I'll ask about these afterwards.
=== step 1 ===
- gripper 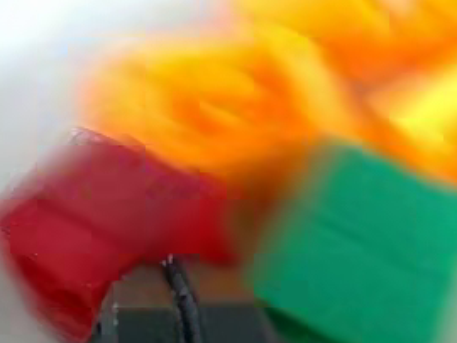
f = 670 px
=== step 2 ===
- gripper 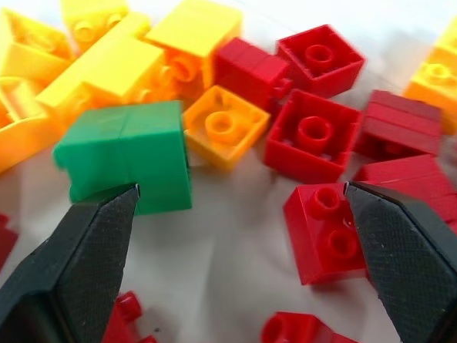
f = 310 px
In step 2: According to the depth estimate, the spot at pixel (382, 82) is 170 mm from the camera.
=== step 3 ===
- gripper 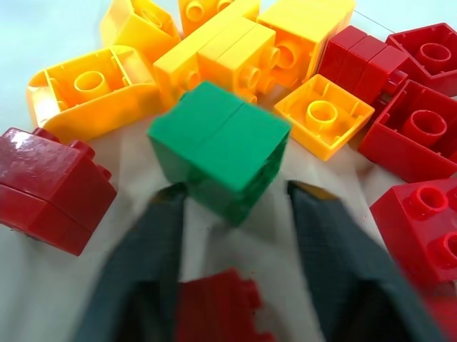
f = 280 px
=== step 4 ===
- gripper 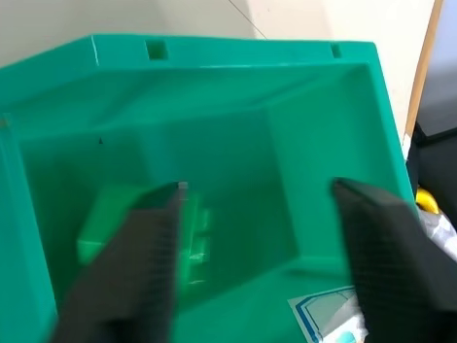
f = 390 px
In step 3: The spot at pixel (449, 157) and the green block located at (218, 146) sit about 94 mm from each other.
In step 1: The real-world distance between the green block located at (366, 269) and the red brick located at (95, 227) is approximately 42 mm.
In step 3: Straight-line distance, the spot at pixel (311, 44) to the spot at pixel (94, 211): 113 mm.
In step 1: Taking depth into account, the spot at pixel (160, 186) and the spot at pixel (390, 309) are 39 mm apart.
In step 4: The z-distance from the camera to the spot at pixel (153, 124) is 209 mm.
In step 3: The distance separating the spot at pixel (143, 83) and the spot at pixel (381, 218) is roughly 110 mm.
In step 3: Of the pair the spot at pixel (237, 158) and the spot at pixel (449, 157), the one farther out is the spot at pixel (449, 157).
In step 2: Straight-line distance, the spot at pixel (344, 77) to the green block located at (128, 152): 107 mm.
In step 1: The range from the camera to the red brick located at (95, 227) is 99 mm.
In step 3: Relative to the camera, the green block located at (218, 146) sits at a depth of 90 mm.
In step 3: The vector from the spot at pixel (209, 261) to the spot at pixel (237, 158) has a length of 40 mm.
